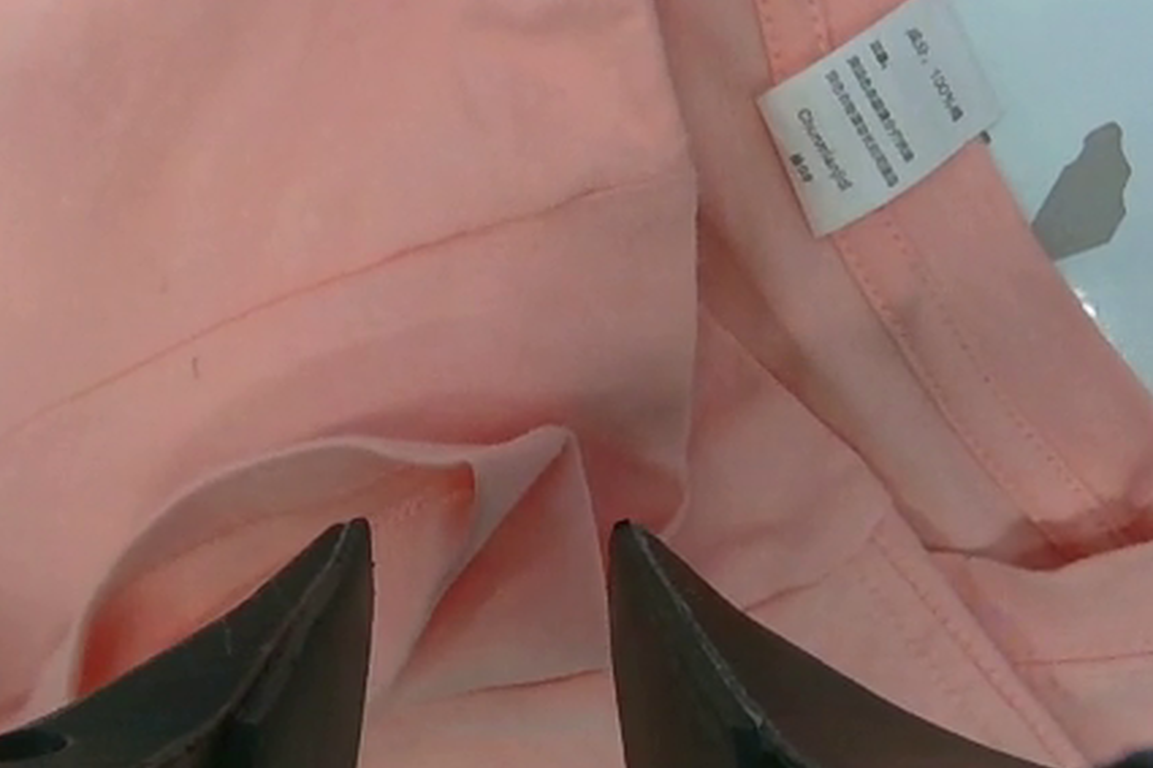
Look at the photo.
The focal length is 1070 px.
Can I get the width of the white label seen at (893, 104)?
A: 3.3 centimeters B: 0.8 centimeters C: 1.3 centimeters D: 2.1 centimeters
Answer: A
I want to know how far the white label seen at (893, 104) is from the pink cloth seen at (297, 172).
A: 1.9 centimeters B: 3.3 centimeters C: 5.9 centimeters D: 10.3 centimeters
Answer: D
